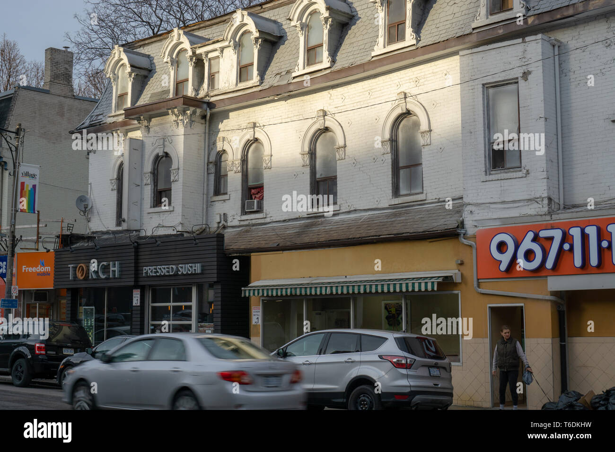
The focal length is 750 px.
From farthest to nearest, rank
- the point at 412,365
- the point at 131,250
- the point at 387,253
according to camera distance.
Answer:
the point at 131,250 → the point at 387,253 → the point at 412,365

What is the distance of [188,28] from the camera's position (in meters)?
26.3

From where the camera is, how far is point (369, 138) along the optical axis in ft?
65.4

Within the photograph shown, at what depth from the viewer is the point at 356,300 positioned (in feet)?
64.3

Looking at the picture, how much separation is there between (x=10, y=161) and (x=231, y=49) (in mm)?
14389

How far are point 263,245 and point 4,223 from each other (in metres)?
16.2

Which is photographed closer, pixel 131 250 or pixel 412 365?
pixel 412 365

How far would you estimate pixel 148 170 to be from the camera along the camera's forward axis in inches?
981

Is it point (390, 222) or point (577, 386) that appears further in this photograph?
point (390, 222)

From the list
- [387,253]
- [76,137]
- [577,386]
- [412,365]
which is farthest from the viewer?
[76,137]

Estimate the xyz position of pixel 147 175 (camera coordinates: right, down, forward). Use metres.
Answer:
(-5.34, -1.70, 24.94)

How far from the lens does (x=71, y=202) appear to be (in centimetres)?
3444

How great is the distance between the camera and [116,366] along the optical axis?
11672mm

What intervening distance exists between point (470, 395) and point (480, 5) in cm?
910

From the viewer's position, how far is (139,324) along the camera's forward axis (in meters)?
24.5

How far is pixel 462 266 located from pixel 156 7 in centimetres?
2338

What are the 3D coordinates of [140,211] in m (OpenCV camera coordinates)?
(-5.62, -0.48, 25.11)

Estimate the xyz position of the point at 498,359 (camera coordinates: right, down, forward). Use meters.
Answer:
(3.93, 2.74, 15.40)

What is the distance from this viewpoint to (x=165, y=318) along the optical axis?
24203 mm

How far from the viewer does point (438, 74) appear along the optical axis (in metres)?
18.6

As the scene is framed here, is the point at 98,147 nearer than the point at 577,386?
No

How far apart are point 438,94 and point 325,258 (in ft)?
17.1

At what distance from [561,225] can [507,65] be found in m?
3.94
